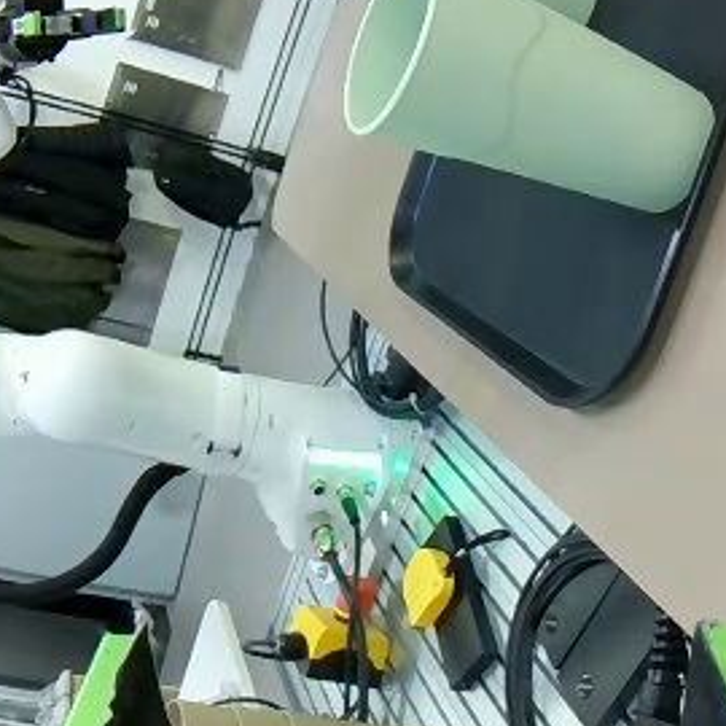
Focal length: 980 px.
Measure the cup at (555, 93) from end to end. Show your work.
Real size ≈ 16.8 cm
Opposite edges: (361, 29), (705, 143)
Size in the image = √((705 − 361)² + (143 − 29)²) = 362 px
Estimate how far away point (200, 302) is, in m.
4.54
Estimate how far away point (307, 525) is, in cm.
100.1
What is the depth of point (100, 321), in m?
4.41
